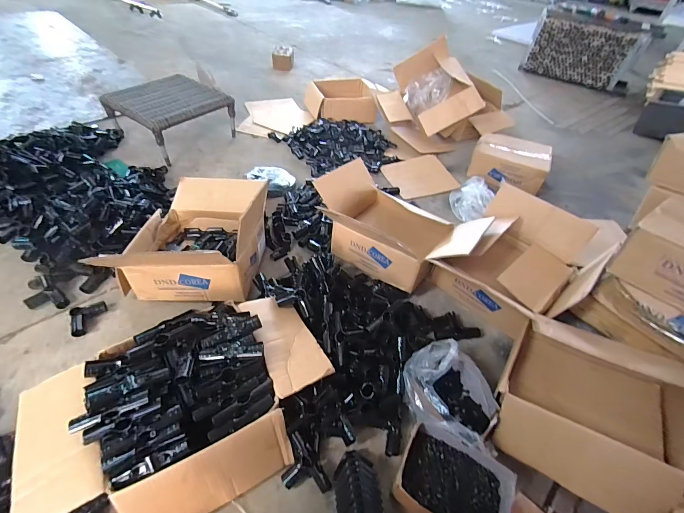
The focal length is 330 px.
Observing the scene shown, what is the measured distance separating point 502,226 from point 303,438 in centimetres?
82.8

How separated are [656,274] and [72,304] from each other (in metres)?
1.506

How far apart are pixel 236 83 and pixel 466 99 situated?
147.1 cm

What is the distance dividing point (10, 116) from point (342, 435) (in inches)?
89.98

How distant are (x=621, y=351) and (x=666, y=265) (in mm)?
219

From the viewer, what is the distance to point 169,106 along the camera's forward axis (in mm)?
1469

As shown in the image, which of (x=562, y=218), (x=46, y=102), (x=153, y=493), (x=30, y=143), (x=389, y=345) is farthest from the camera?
(x=46, y=102)

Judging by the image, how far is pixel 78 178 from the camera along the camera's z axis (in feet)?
4.226

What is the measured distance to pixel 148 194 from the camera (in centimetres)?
120.4

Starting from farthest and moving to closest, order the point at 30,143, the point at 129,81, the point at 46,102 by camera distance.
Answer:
1. the point at 129,81
2. the point at 46,102
3. the point at 30,143

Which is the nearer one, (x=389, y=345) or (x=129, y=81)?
(x=389, y=345)

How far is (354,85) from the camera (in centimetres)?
216.8

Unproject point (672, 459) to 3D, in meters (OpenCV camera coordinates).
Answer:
(0.685, 0.419, 0.705)

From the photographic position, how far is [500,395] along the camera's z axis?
0.759 m

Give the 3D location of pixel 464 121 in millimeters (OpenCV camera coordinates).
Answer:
(704, -780, 1897)

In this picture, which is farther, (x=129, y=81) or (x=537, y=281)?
(x=129, y=81)

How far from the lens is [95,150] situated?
1.479 m

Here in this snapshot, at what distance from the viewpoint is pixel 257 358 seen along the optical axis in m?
0.716

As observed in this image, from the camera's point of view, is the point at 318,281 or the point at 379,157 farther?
the point at 379,157

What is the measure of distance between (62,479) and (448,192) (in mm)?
1546

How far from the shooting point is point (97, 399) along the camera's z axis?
61.2cm

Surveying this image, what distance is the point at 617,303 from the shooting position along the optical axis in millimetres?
876

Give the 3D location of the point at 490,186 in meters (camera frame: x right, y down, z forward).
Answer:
(0.692, -0.327, 1.553)
